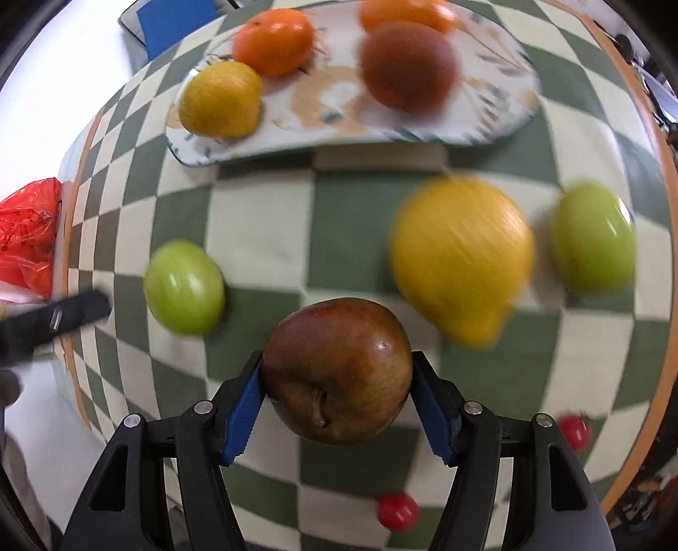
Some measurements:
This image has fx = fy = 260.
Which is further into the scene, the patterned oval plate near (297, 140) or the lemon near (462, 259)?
The patterned oval plate
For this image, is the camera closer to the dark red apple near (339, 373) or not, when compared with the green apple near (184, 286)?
Yes
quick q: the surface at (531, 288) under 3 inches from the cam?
No
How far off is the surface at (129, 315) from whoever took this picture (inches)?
8.1 inches
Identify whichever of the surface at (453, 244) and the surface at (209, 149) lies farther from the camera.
The surface at (209, 149)
